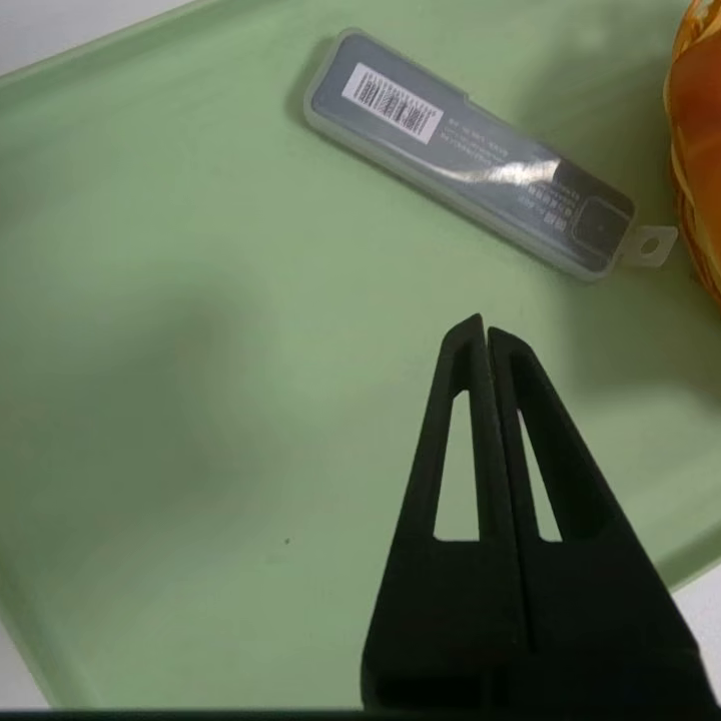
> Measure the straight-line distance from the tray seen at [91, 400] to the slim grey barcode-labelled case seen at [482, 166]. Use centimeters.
Approximately 16.0 centimeters.
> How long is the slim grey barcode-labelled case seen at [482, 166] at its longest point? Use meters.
Approximately 0.137 meters.
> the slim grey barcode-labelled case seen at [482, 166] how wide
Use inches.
Approximately 1.4 inches.
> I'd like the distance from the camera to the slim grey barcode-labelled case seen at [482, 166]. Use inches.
Approximately 9.1 inches.
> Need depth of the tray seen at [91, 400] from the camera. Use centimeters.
Approximately 22.2 centimeters.
